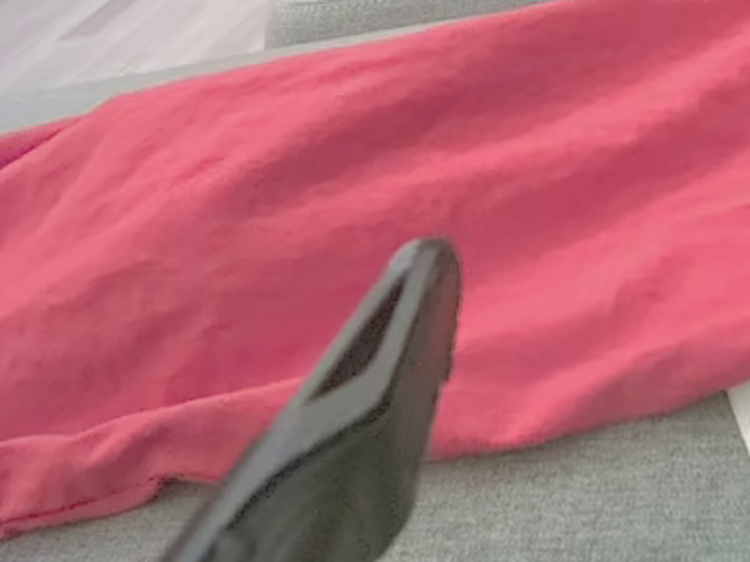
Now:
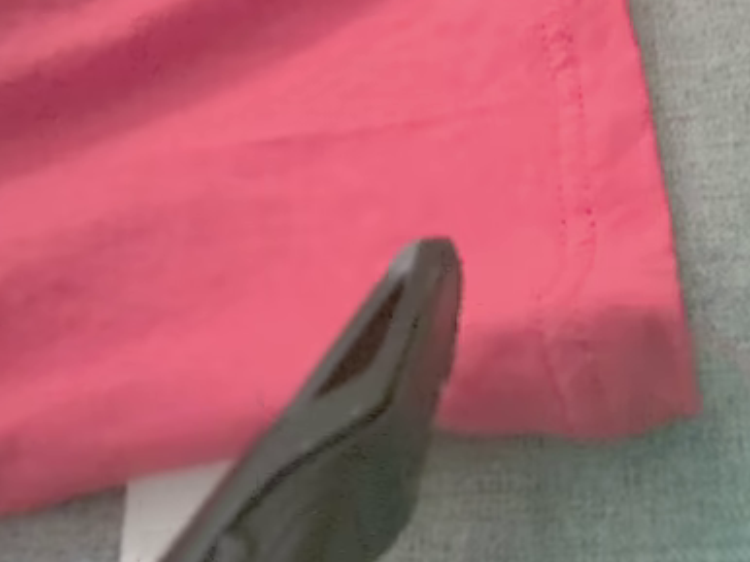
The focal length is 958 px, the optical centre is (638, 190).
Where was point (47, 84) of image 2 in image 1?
[485, 211]
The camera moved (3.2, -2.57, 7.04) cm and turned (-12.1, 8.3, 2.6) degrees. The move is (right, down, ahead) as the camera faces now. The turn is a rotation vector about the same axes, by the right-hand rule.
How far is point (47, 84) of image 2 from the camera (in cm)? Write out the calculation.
In image 1: (485, 211)
Lens distortion: small
Without the rotation = (485, 211) rotated by (12.1, -8.3, -2.6) degrees = (330, 14)
Disparity in x = 330 - 47 = 283 px
Pixels from centre = 330 - 638 = -308 px
Depth = (focal length × move right - pixels from centre × move ahead) / disparity = (958 × 3.2 - (-308) × 7.04) / 283 = (3065.6 - (-2168.32)) / 283 = 5233.92 / 283 = 18.5 cm
